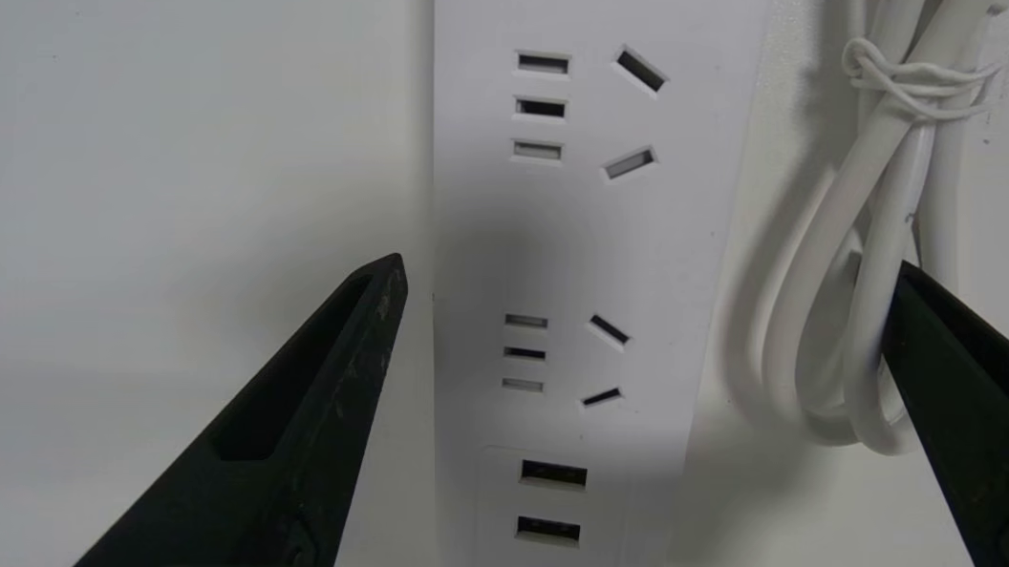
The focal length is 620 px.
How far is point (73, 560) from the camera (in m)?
0.198
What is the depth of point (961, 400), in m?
0.088
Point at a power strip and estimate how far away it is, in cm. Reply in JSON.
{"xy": [598, 34], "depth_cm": 8.8}
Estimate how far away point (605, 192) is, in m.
0.097
